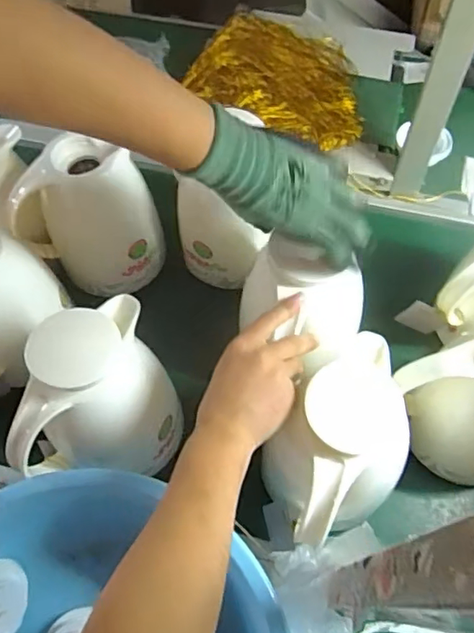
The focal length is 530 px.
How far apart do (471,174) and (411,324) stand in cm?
29.7

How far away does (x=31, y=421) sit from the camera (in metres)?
0.48

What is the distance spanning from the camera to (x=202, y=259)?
704mm

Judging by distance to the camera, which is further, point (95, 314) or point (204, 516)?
point (95, 314)

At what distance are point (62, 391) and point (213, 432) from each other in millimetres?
145

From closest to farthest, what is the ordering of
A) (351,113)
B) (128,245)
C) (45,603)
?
(45,603)
(128,245)
(351,113)

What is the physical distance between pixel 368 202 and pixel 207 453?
552mm

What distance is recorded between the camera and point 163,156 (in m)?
0.38

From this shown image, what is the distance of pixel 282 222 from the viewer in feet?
1.51

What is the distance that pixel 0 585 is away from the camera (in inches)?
20.15

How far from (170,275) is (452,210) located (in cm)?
43.3

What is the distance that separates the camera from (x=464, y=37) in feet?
1.98

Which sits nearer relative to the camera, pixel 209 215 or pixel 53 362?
pixel 53 362

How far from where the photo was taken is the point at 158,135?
35.8 centimetres

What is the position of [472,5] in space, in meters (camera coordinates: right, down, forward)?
(0.252, -0.332, 0.578)

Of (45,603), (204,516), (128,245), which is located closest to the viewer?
(204,516)

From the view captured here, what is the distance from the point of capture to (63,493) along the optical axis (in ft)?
1.61

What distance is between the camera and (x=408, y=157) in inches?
29.86

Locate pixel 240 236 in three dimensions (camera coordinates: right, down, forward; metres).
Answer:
(0.004, -0.102, 0.677)

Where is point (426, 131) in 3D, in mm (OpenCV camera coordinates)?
(253, -247, 718)

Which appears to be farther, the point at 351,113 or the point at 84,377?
the point at 351,113

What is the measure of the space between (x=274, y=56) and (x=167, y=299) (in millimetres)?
458

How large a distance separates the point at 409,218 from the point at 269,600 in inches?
22.89
